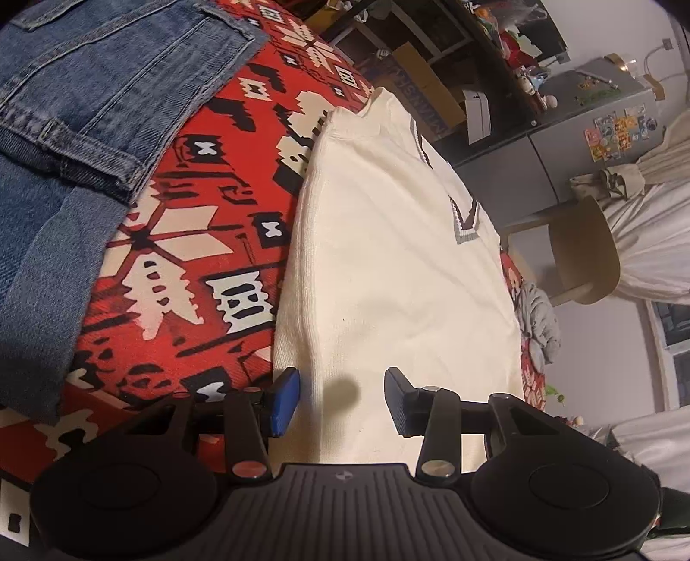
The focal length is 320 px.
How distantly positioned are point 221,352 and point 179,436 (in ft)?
0.29

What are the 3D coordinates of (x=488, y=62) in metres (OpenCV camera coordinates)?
(0.755, -1.265, 1.226)

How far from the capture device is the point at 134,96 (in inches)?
4.43

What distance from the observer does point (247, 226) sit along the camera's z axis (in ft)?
0.60

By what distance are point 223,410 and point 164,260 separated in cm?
9.4

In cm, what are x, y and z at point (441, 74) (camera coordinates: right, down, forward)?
(52.1, -124.1, 137.8)

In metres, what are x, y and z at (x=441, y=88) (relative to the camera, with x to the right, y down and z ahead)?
(0.441, -0.985, 1.199)

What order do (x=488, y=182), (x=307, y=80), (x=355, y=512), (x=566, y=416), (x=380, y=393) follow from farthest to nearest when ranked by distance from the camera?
1. (x=488, y=182)
2. (x=566, y=416)
3. (x=307, y=80)
4. (x=380, y=393)
5. (x=355, y=512)

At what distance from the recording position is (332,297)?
0.21 metres

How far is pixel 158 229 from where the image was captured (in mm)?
141

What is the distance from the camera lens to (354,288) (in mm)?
226

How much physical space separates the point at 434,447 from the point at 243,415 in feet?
0.17

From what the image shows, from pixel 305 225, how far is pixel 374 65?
59.09 inches

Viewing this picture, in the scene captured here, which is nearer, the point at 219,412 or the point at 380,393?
the point at 219,412

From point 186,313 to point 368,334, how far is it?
0.12 m

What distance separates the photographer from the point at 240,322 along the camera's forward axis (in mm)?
165

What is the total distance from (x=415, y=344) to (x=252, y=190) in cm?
17.6

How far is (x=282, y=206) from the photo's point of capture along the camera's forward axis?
207mm

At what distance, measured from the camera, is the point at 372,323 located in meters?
0.23

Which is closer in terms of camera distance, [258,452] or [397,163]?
[258,452]

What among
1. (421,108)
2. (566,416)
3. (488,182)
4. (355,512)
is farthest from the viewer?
(488,182)

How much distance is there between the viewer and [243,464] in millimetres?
61

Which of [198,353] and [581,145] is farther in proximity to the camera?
[581,145]
